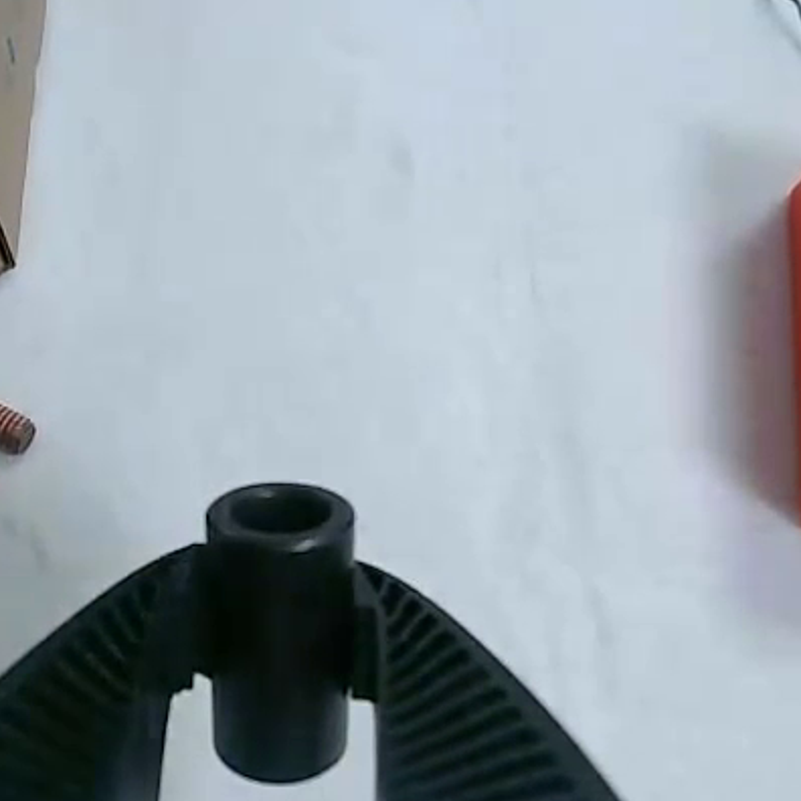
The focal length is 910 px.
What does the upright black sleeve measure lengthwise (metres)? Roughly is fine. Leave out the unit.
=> 0.04
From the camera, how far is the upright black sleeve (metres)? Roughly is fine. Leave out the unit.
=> 0.13
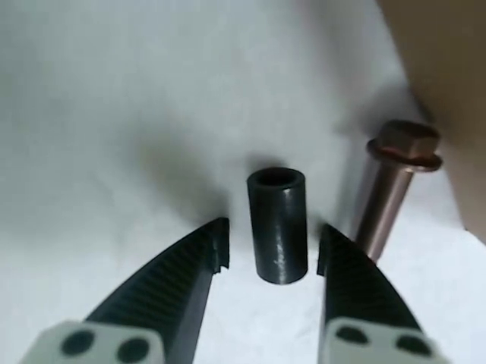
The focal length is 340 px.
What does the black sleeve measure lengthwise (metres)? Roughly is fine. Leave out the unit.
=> 0.04
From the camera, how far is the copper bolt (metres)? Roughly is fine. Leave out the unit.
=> 0.11
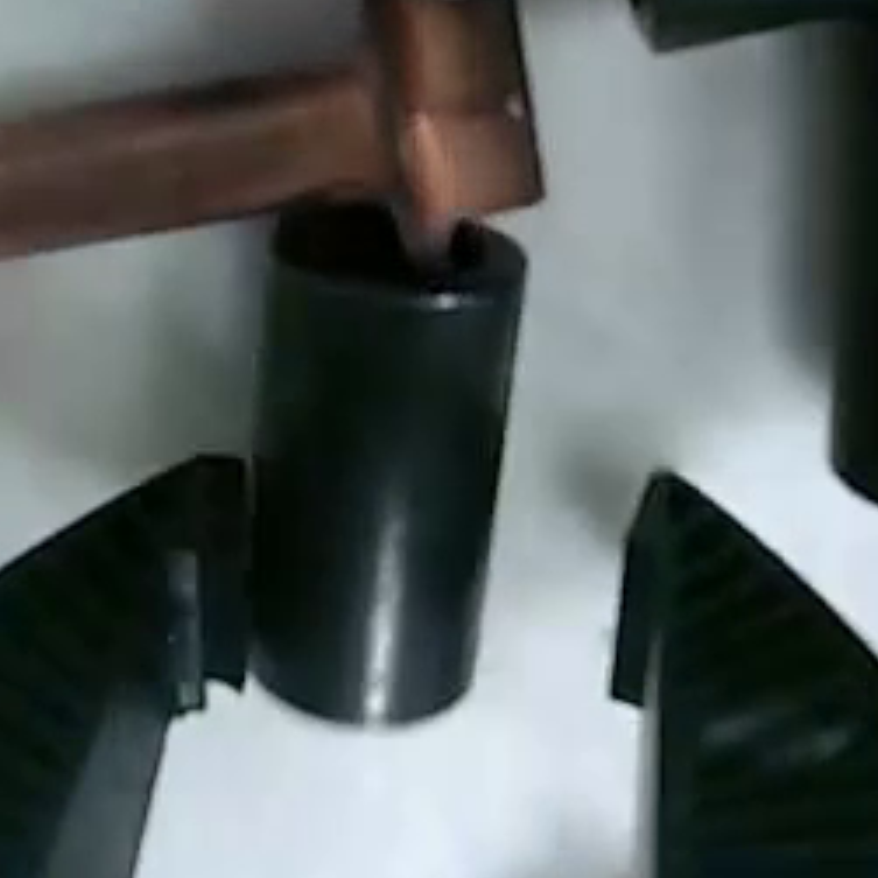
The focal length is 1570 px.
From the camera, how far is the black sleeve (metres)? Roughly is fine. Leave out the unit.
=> 0.13
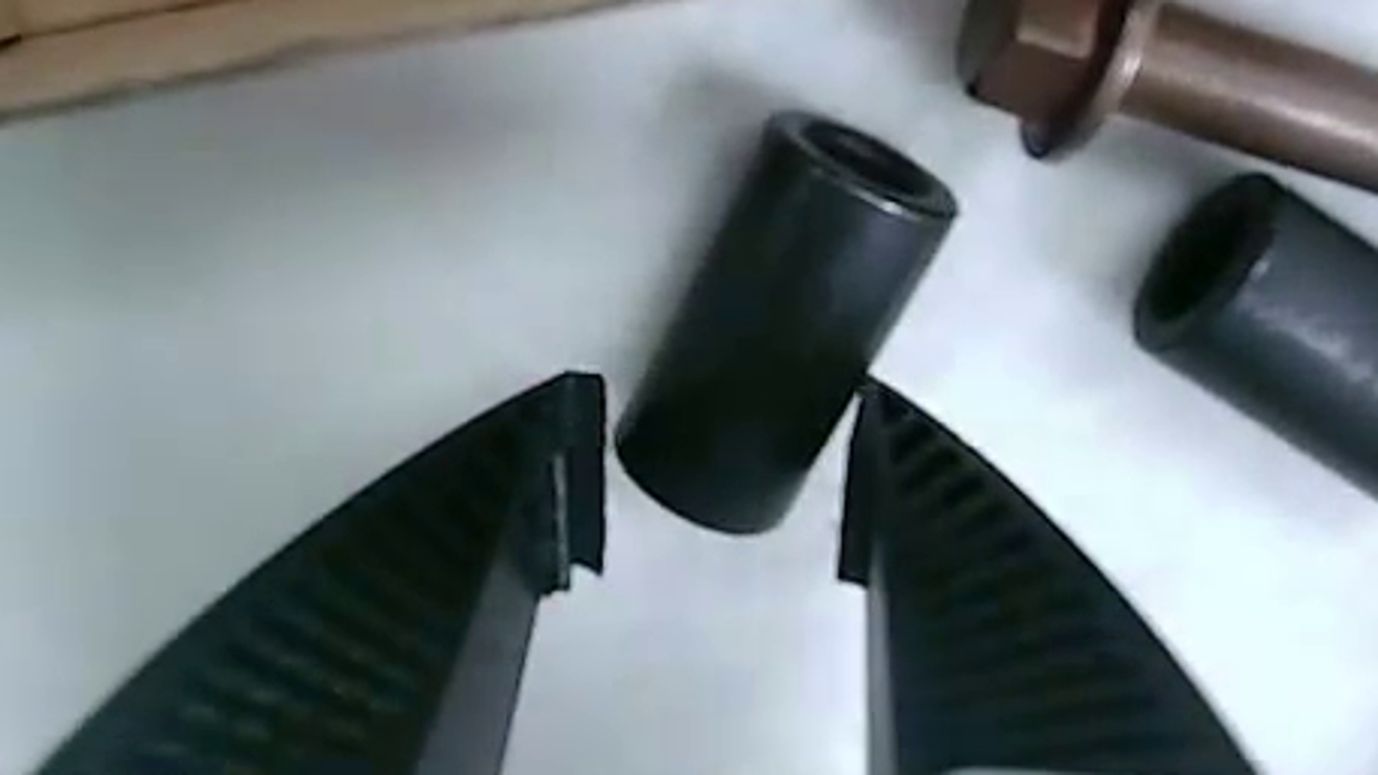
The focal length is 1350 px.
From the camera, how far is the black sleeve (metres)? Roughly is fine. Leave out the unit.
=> 0.12
